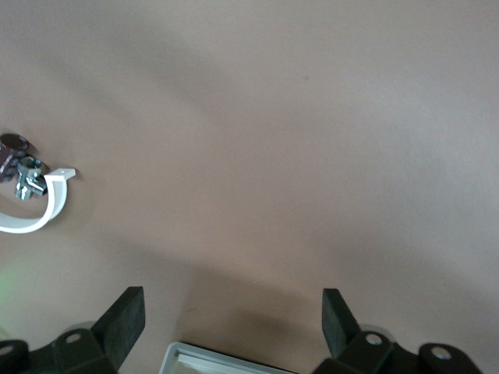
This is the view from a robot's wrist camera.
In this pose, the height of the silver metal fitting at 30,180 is 20 millimetres.
